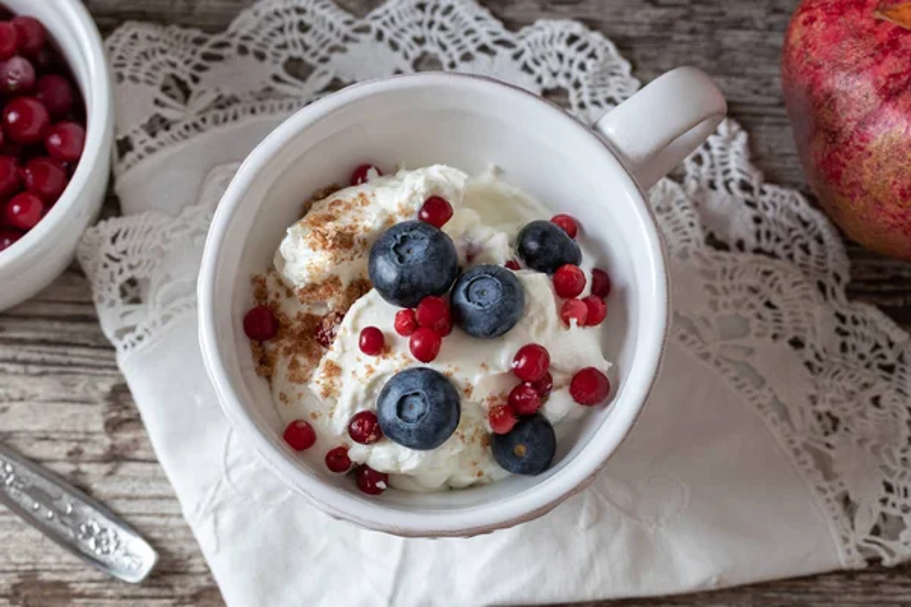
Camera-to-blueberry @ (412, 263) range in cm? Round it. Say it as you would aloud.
Thirty-two centimetres
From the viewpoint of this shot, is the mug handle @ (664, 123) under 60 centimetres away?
Yes
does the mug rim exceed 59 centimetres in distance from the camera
No
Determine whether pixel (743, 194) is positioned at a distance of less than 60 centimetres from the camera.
Yes
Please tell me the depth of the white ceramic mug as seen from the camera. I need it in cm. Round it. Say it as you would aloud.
Thirty-seven centimetres
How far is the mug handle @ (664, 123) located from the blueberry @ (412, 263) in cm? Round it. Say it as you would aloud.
Six centimetres
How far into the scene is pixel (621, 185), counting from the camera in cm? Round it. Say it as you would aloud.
Thirty-four centimetres
